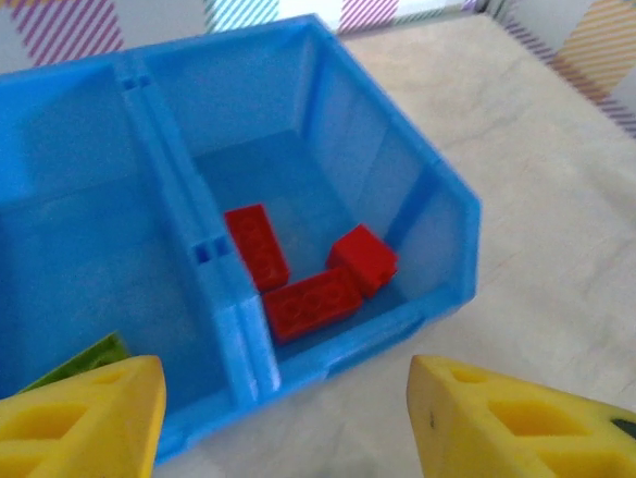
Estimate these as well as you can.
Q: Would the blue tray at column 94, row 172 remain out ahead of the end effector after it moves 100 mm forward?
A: Yes
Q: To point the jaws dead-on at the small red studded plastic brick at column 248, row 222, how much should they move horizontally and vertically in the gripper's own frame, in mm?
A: 26 mm to the left; 74 mm down
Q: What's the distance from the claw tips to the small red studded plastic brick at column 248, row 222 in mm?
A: 237 mm
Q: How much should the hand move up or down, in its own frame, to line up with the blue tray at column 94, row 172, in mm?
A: 46 mm down
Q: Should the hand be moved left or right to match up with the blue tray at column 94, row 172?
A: Left
